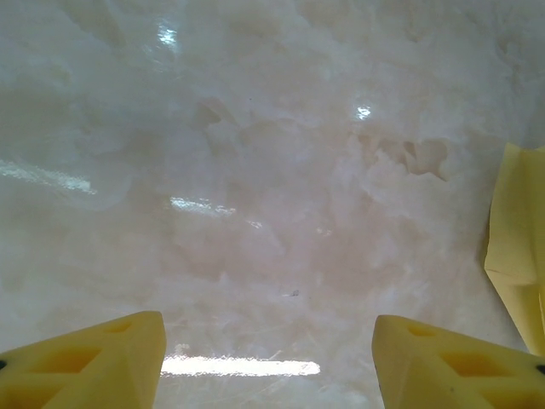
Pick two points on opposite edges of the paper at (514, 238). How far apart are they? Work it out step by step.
True size ≈ 13.9 cm
Edges: (514, 146), (514, 323)
Apparent size = 323 − 146 = 177 px
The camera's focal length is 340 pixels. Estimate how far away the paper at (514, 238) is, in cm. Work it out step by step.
Distance from the camera = focal length × true size / apparent size = 340 × 13.9 / 177 = 26.7 cm
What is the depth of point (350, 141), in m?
0.201
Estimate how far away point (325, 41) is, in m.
0.190
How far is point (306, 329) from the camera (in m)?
0.199
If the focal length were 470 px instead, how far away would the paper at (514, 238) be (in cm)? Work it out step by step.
Distance from the camera = focal length × true size / apparent size = 470 × 13.9 / 177 = 36.9 cm
